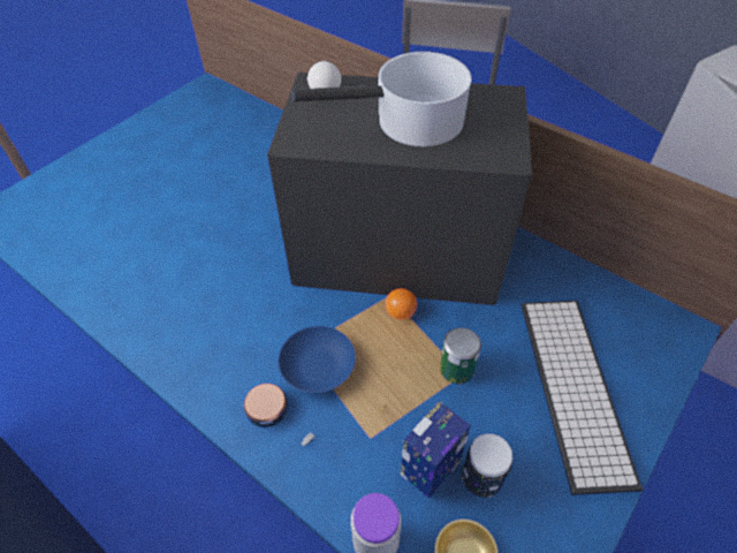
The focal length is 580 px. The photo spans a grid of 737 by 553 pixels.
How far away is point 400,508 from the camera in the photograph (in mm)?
1052

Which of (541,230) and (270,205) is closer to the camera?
(541,230)

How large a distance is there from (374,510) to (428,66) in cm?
82.6

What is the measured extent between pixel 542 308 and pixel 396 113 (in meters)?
0.569

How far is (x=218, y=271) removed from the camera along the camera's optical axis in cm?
141.3

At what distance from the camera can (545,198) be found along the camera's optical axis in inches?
54.47

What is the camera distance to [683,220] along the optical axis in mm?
1189

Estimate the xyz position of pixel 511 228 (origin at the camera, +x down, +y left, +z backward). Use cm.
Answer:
(-9.5, -28.4, -114.0)

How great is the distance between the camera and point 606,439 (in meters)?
1.113

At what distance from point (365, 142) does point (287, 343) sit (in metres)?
0.458

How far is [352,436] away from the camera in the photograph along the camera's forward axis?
114.1 centimetres

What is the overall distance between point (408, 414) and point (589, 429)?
35.4 centimetres

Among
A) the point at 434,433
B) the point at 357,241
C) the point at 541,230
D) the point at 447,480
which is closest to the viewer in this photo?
the point at 434,433

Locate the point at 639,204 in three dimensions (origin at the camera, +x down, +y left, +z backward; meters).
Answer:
(-0.154, -0.579, -1.230)

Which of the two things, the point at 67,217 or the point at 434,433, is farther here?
the point at 67,217

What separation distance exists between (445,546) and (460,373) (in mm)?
325

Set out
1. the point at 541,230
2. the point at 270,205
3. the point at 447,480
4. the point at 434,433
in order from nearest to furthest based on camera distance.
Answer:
the point at 434,433 < the point at 447,480 < the point at 541,230 < the point at 270,205

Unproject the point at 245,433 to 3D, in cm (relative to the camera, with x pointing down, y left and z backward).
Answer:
(31.3, 24.4, -114.7)

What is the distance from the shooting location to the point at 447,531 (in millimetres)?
1007

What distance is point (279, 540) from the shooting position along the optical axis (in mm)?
1816

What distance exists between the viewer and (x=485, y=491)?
3.388 ft

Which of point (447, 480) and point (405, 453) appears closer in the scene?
point (405, 453)

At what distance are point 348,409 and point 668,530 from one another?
129.6 cm
